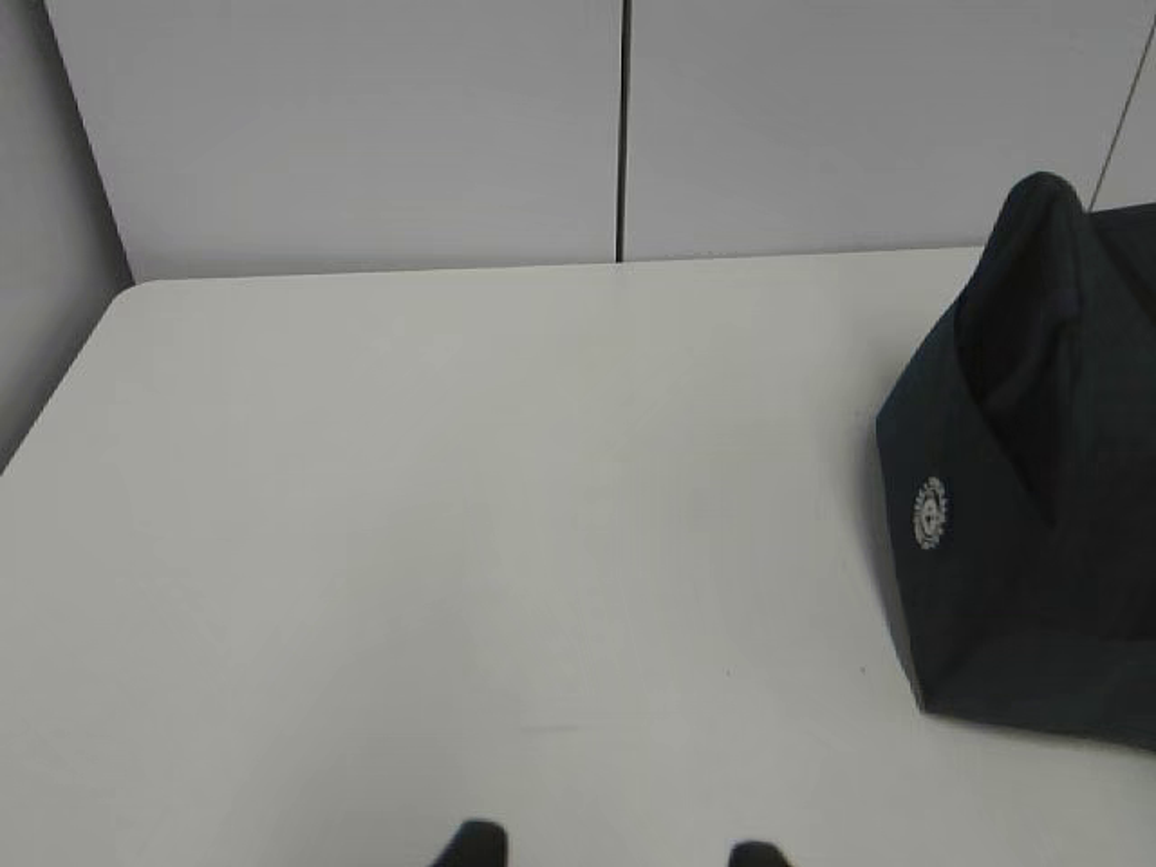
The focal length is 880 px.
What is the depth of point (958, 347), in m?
0.41
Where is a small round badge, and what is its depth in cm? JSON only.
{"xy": [932, 495], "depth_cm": 40.1}
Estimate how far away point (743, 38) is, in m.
0.58
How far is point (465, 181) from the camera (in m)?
0.63
